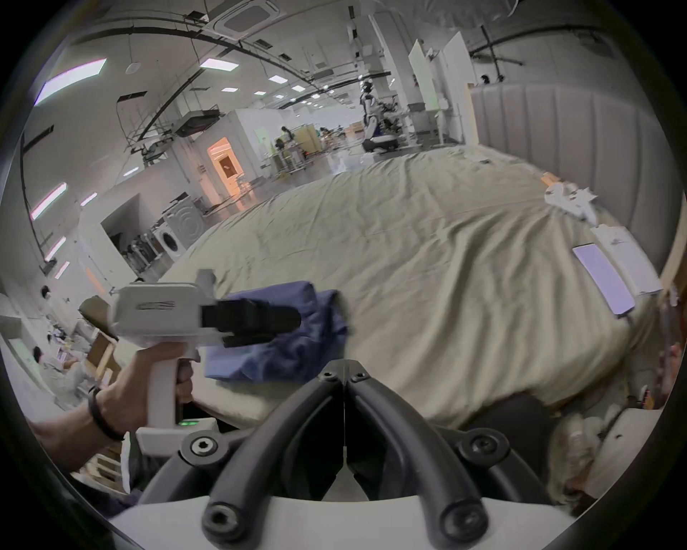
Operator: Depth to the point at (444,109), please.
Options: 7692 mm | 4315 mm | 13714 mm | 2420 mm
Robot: 2420 mm
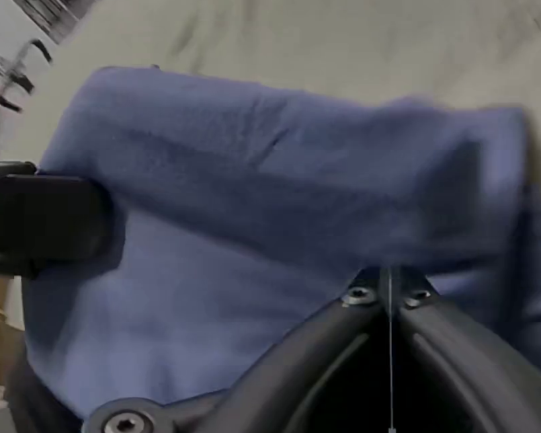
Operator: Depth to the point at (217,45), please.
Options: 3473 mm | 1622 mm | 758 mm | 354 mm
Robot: 354 mm
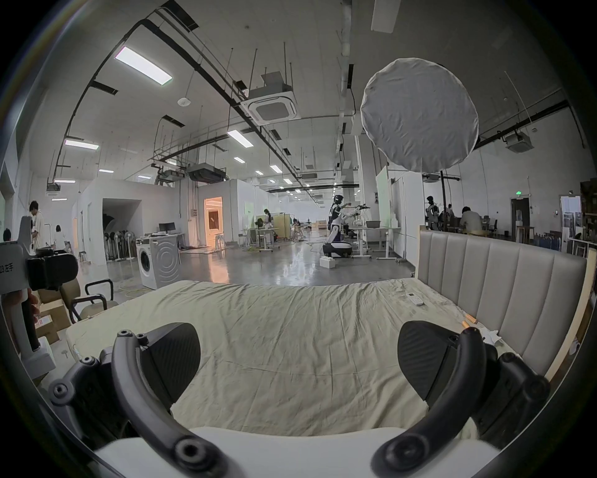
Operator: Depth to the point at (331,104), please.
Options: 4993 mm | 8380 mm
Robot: 4993 mm
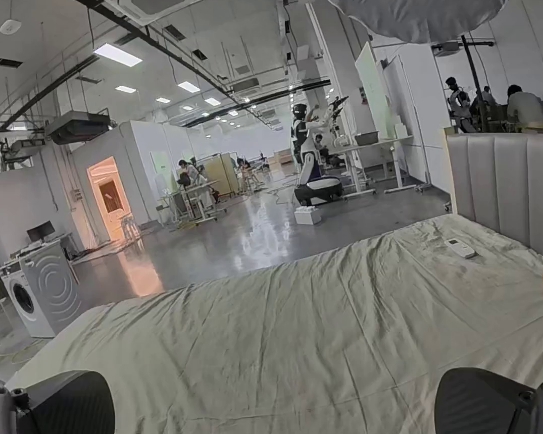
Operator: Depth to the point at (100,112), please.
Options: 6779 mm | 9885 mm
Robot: 6779 mm
